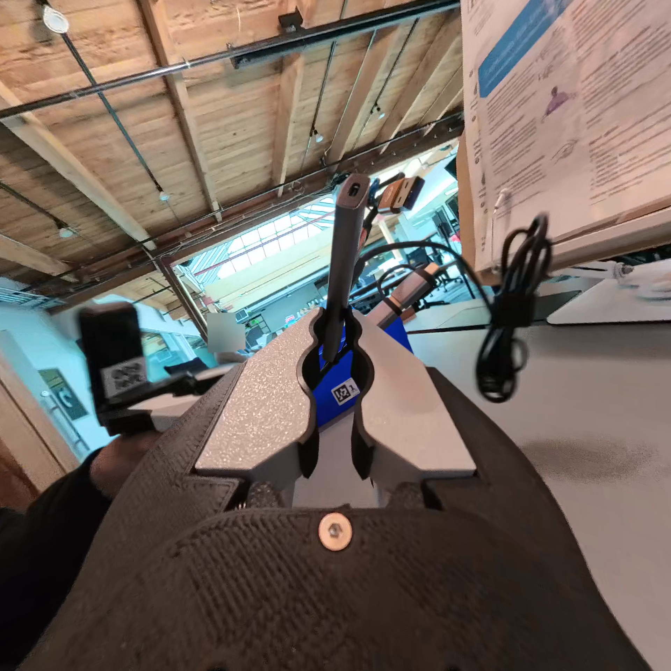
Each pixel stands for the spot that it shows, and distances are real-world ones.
The estimated distance from the spot at (638, 8) to the spot at (337, 345) is 14.1 in.
Straight-line distance, the spot at (370, 116) to the spot at (22, 435): 240.1 in.
In this photo, of the spot at (22, 435) and the spot at (638, 8), the more distant one is the spot at (22, 435).
Of the pair the spot at (337, 345) and the spot at (189, 128), the one farther out is the spot at (189, 128).
Of the two, the spot at (380, 68) and the spot at (370, 116), the farther is the spot at (370, 116).
The camera depth at the spot at (524, 94) is 12.2 in.
